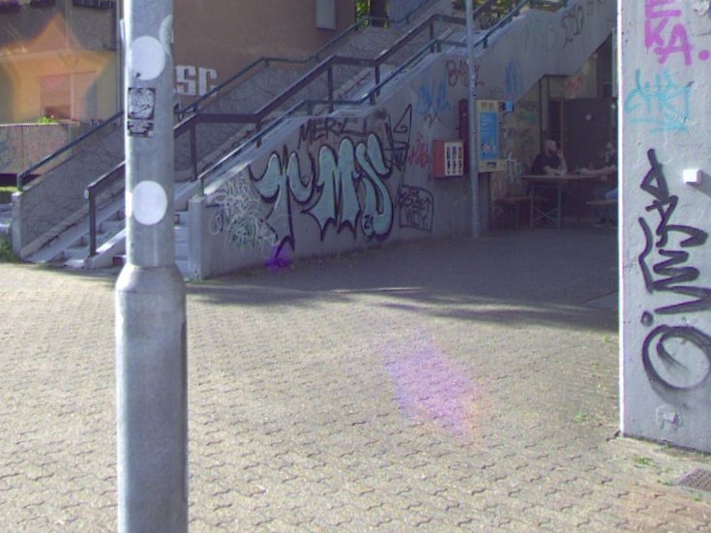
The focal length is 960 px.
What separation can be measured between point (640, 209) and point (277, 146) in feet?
19.7

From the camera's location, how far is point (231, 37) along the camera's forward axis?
24.5 meters

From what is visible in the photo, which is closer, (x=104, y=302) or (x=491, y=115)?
(x=104, y=302)

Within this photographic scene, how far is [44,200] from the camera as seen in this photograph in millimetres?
11768

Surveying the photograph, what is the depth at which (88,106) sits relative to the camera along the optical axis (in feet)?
73.2

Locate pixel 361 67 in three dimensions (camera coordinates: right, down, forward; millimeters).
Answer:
(86, -3461, 17475)

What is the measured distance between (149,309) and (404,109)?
5.94 m

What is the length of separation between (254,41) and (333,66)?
9.10m

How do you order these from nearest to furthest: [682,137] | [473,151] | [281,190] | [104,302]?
[682,137] < [104,302] < [281,190] < [473,151]

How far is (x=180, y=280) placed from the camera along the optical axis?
989cm

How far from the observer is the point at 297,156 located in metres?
11.0

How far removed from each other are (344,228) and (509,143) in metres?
3.98

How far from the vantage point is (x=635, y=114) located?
521 centimetres

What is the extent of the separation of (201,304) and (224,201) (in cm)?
195

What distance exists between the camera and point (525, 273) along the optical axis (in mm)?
10591

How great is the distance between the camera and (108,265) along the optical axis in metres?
10.8

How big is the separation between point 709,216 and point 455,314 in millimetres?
3260

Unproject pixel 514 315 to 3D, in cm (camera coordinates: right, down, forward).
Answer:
(122, 36, 823)

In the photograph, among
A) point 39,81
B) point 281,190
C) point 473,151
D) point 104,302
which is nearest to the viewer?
point 104,302

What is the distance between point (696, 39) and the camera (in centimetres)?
503

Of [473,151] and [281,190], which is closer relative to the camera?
[281,190]

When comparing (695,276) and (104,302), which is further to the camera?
(104,302)

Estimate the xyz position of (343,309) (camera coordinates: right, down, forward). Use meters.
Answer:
(-0.13, 0.34, 8.29)
